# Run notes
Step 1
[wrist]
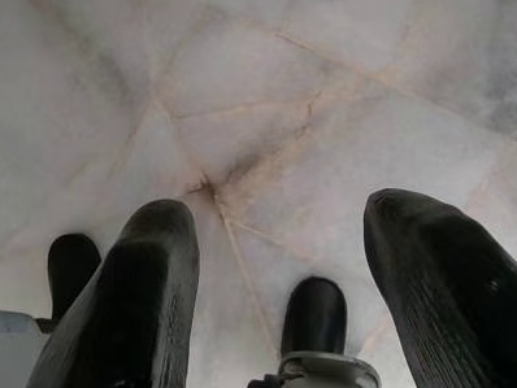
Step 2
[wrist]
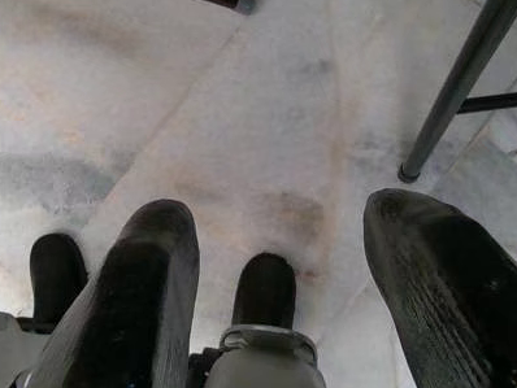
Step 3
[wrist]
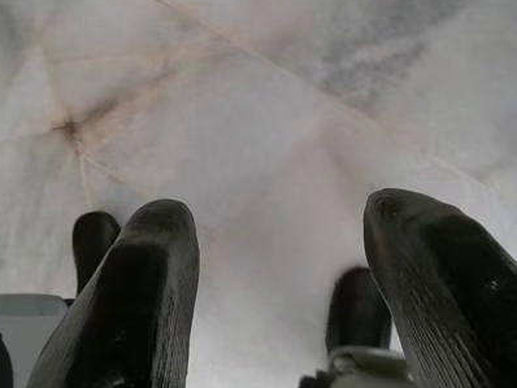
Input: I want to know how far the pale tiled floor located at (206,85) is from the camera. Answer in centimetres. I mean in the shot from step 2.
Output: 66.6 cm
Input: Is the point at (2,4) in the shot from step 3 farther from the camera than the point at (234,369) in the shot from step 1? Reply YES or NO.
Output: YES
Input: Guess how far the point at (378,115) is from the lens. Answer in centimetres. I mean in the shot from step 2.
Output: 65.6 cm
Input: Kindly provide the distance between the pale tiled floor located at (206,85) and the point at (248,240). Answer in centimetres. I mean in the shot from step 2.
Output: 20.6 cm
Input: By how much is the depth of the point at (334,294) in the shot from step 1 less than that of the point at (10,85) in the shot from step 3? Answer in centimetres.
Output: 10.3 cm
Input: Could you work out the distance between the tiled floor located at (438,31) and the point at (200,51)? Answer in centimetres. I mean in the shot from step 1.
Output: 30.5 cm
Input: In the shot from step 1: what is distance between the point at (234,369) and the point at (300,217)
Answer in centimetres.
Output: 20.2 cm
